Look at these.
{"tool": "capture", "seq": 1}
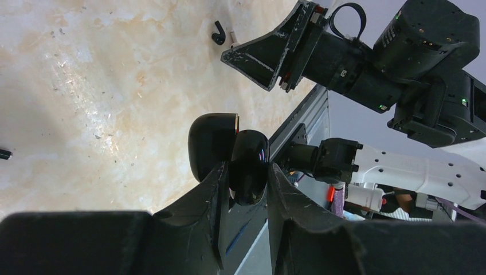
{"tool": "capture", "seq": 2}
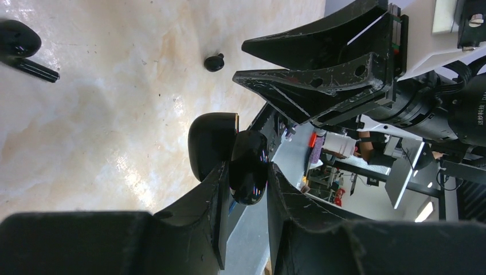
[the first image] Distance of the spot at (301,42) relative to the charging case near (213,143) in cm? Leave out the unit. 18.0
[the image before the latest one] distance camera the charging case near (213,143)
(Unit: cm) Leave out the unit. 14.2
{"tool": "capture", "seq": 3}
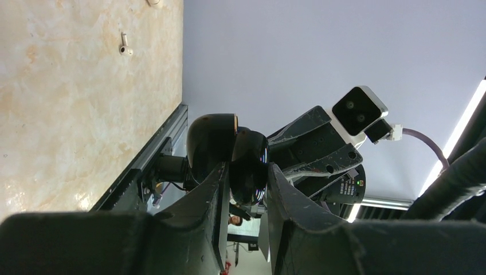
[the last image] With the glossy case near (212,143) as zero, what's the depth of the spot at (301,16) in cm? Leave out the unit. 56.3
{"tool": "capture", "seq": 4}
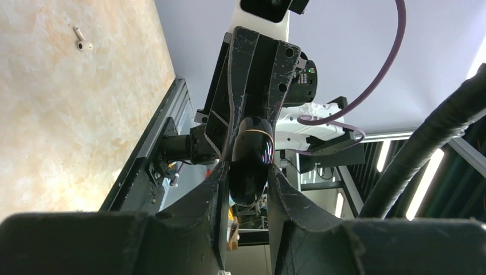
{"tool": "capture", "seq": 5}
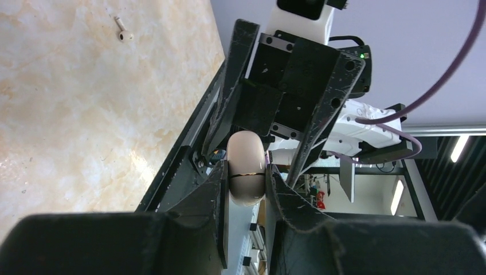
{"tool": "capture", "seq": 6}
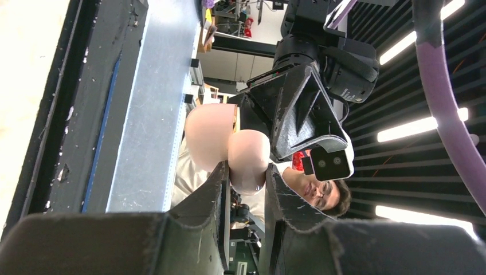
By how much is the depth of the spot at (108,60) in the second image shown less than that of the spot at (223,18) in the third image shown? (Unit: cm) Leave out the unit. 55.6
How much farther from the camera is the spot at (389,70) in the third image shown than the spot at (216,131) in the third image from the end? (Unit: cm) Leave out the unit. 54.9
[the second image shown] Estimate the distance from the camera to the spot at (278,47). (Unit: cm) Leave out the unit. 22.3
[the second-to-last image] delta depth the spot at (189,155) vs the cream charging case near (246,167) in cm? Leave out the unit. 36.2
